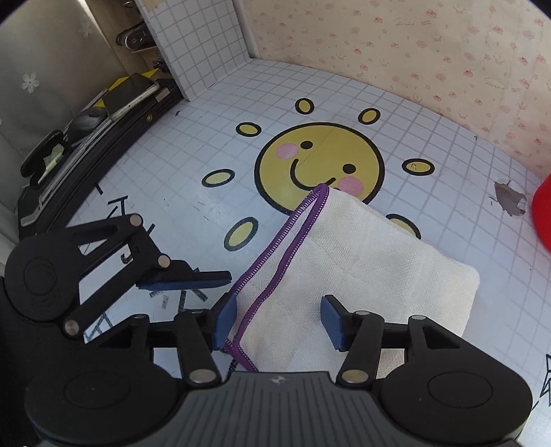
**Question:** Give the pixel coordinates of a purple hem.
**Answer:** (282, 267)

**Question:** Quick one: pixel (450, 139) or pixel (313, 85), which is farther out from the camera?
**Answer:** pixel (313, 85)

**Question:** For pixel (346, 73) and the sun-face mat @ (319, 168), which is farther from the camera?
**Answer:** pixel (346, 73)

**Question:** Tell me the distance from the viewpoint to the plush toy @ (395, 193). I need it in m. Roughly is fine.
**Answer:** No plush toy in view, so I can't say.

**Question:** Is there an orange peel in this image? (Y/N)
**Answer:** N

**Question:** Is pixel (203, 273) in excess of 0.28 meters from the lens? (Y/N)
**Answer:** N

